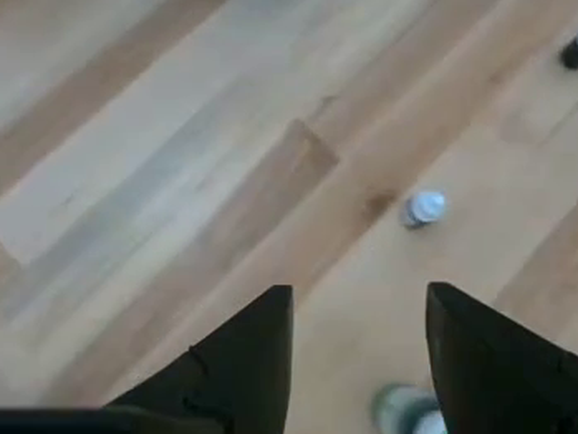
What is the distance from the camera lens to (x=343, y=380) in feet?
1.078

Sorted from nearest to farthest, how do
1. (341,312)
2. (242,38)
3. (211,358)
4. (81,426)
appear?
(81,426) < (211,358) < (341,312) < (242,38)

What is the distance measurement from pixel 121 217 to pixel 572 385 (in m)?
0.309

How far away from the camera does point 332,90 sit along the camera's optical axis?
359 mm

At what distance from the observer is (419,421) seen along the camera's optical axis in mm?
248

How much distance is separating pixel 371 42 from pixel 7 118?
0.795 feet

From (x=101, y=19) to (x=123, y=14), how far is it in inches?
0.56

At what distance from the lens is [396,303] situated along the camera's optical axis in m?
0.338

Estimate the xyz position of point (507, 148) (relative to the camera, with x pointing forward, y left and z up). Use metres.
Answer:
(0.358, -0.149, 0.047)

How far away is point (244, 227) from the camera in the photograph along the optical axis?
0.341 m

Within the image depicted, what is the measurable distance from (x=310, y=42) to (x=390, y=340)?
0.204 m

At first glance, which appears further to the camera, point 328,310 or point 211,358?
point 328,310

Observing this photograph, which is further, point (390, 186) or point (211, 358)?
point (390, 186)

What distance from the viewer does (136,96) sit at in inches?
13.85

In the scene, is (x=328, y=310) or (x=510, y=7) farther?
(x=510, y=7)

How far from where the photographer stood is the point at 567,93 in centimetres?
36.7

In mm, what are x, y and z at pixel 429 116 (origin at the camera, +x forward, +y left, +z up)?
(359, -96, 68)

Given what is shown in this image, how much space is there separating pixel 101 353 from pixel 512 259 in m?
0.265

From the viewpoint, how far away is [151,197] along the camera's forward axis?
342mm

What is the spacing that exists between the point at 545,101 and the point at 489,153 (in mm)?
58

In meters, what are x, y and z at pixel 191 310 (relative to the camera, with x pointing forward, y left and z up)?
(0.331, 0.059, -0.057)

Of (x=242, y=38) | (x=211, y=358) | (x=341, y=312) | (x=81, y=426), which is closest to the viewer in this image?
(x=81, y=426)

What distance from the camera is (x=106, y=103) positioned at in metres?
0.350
